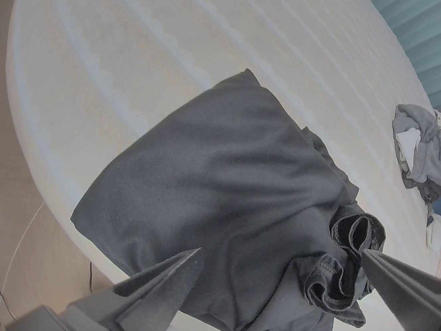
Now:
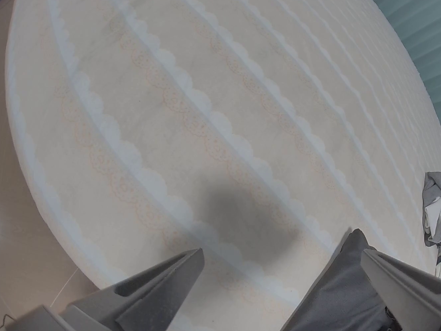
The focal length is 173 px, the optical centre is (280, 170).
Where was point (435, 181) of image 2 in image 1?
[408, 114]
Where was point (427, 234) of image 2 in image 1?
[405, 172]
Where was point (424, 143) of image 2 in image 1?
[394, 81]
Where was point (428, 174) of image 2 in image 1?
[399, 107]
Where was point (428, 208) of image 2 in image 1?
[400, 136]
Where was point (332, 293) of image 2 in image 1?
[188, 128]
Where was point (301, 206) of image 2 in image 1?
[172, 40]
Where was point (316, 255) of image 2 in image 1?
[182, 87]
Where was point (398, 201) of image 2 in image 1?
[344, 100]
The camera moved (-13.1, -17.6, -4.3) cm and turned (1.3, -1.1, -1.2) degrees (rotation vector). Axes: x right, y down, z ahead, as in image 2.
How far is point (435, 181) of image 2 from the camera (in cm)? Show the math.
Match in image 1: (408, 114)
Lens distortion: too large to triangulate
Depth by eye ≈ 43.3 cm
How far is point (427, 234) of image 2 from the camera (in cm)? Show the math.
Match in image 1: (405, 172)
Lens distortion: too large to triangulate
Depth by eye ≈ 40.4 cm
